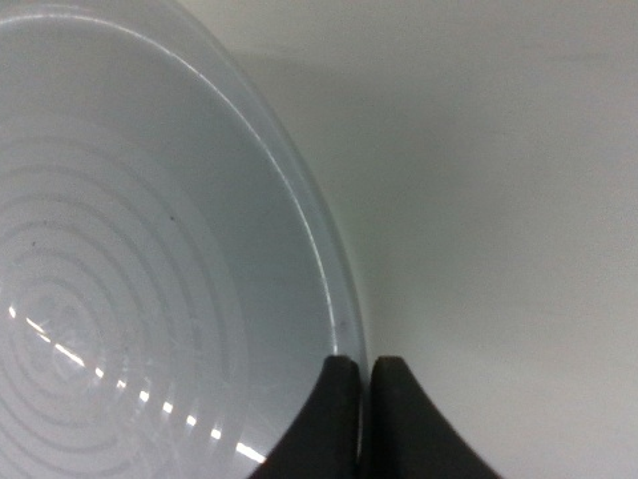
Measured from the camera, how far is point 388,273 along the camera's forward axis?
0.24m

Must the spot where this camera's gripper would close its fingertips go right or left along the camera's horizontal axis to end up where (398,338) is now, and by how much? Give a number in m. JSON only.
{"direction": "right", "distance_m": 0.023}

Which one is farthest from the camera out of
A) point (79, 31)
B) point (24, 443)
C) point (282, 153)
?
point (282, 153)

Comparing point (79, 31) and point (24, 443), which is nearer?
point (79, 31)

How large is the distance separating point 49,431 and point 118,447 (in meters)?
0.02

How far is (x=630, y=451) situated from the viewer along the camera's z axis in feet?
0.73

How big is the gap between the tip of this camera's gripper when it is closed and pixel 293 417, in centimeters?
3.1

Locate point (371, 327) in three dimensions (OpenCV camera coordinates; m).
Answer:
(0.022, 0.036, 0.247)

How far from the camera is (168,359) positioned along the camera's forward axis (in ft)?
0.49

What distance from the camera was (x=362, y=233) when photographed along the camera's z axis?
24.6 centimetres

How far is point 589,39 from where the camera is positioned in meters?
0.22

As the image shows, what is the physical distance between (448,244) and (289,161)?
0.07 m

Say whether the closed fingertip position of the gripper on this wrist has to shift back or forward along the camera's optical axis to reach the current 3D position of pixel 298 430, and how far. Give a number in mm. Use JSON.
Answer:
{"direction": "back", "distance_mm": 32}

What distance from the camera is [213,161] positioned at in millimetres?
141

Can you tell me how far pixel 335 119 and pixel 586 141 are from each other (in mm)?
97

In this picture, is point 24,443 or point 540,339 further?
point 540,339

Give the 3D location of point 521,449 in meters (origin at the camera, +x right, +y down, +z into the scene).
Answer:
(0.079, 0.081, 0.233)

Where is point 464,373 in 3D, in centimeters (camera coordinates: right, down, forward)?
(5.8, 5.3, 23.8)

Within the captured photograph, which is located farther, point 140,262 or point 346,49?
point 346,49

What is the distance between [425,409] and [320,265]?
158 mm

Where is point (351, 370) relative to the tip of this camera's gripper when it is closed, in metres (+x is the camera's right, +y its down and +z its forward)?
(-0.003, -0.008, -0.010)

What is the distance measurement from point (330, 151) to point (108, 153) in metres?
0.12

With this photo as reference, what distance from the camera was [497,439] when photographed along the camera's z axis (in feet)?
0.77

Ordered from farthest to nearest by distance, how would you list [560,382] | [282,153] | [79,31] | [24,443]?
[282,153] → [560,382] → [24,443] → [79,31]

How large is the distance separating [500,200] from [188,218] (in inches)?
5.30

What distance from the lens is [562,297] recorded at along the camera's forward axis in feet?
0.74

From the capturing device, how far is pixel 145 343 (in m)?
0.15
